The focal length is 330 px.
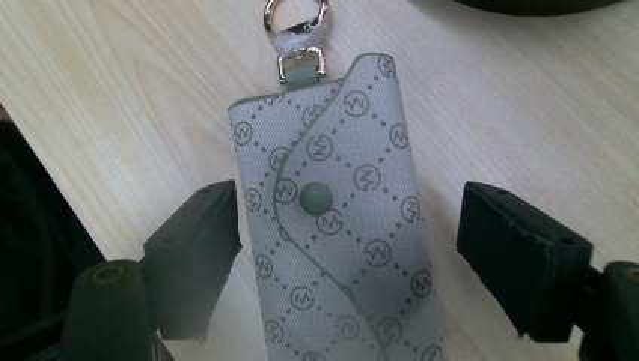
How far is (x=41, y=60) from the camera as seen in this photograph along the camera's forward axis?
15.9 cm

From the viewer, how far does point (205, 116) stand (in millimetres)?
143

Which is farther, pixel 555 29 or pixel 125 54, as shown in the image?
pixel 125 54

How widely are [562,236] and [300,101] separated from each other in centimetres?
8.4

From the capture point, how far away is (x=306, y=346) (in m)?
0.116

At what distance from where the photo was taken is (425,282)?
0.107 meters

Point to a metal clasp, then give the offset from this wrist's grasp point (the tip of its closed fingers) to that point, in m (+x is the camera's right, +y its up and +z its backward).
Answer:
(297, 29), offset (-0.017, 0.065, -0.013)

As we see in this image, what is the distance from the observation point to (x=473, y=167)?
125 mm

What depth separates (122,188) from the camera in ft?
0.494

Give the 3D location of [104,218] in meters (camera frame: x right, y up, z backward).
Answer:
(-0.100, -0.018, -0.152)

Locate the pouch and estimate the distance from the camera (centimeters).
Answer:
[339,218], 10.7 centimeters

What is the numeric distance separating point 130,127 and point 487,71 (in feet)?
0.505

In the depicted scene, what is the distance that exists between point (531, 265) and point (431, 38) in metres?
0.095

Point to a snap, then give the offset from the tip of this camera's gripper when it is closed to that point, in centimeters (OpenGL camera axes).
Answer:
[315,197], offset (-1.0, 0.1, 0.6)

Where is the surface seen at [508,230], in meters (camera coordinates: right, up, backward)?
(0.042, -0.011, -0.073)

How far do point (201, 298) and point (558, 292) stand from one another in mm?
73

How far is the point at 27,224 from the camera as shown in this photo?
205 millimetres

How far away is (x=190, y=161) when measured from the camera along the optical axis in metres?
0.145

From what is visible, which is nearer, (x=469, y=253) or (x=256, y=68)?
(x=469, y=253)

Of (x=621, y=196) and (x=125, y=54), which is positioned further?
(x=125, y=54)
